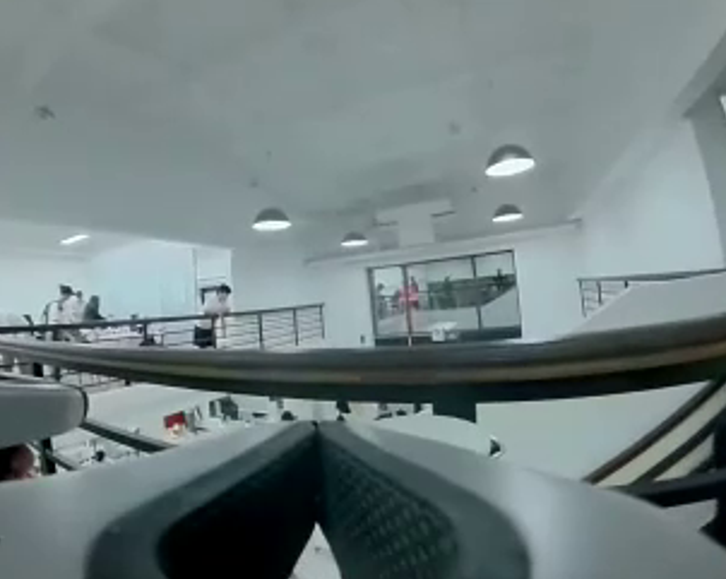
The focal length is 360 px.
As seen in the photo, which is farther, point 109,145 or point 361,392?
point 109,145

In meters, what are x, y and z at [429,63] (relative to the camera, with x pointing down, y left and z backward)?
(-2.290, -0.720, -3.291)

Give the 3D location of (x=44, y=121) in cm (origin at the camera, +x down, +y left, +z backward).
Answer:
(-168.2, 327.9, -268.1)

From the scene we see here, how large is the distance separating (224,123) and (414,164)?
113.37 inches

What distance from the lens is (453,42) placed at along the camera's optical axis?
3.011 metres

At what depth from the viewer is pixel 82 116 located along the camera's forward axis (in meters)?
2.923

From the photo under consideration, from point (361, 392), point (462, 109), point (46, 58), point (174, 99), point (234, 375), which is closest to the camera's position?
point (361, 392)

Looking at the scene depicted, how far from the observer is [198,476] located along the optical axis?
7.7 centimetres

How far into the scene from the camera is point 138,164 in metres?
3.882

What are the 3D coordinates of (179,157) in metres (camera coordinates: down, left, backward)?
(-1.708, 2.396, -4.174)

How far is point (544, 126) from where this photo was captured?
4.435 meters

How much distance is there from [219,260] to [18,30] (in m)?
4.302

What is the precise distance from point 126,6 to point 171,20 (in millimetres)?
406

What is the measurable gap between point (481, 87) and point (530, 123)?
112.7cm

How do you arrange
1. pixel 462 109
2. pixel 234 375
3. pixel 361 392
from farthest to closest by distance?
pixel 462 109, pixel 234 375, pixel 361 392

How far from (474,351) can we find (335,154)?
4880 mm

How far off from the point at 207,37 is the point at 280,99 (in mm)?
1140

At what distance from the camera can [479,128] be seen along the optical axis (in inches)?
175.47

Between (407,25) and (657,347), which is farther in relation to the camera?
(407,25)

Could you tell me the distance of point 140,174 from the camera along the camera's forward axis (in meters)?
4.043

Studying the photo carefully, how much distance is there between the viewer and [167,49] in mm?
2589

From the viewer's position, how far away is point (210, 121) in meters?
3.736
